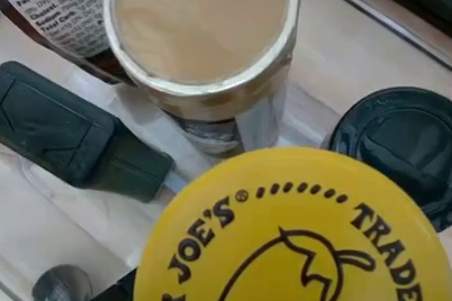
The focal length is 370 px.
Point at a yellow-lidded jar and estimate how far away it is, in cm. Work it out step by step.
Location: (295, 283)
Endpoints: (137, 270), (450, 270)
Size in pixels = 450 - 137 = 313 px
Physical size ~ 4.6 cm
Depth = focal length * physical size / size in pixels = 370 * 4.6 / 313 = 5.4 cm
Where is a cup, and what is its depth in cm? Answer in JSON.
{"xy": [200, 40], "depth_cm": 10.6}
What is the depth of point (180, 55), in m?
0.106
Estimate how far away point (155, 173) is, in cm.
19.6
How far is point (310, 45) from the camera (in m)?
0.221
